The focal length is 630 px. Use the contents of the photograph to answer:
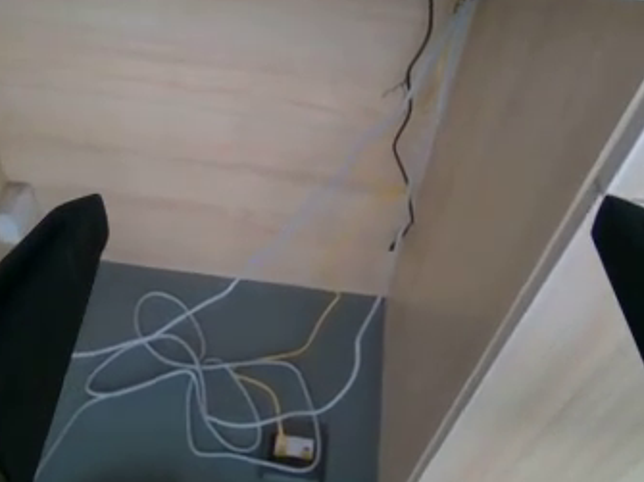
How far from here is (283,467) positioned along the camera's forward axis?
1.124 metres

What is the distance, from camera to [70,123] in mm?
1055

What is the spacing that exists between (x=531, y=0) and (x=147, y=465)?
3.110 ft

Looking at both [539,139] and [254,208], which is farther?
[254,208]

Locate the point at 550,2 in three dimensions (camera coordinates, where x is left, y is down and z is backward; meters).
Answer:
(-0.208, -0.217, -0.576)

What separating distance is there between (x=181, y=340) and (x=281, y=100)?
53.0cm

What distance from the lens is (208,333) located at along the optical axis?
1260 millimetres

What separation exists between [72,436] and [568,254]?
3.146 ft

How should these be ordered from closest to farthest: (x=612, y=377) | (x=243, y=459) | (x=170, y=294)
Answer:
(x=612, y=377), (x=243, y=459), (x=170, y=294)

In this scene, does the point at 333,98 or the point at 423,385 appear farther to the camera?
the point at 333,98

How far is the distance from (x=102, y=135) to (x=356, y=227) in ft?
1.608

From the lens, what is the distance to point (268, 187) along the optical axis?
3.756 ft

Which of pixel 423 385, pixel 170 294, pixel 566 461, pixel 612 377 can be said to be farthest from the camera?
pixel 170 294

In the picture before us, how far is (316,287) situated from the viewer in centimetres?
135.4

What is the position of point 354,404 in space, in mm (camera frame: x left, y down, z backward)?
(-62, 313, -1206)

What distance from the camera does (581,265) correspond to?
0.499 metres

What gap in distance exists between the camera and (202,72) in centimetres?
96.9

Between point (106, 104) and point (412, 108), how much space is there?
0.495 metres

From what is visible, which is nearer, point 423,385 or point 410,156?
point 423,385

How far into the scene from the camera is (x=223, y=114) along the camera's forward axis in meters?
1.027

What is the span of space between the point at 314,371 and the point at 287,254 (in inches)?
9.45

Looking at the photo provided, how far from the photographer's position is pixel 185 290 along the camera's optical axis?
1310 millimetres

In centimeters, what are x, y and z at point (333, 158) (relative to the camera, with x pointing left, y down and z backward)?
(-1.9, -14.2, -108.6)
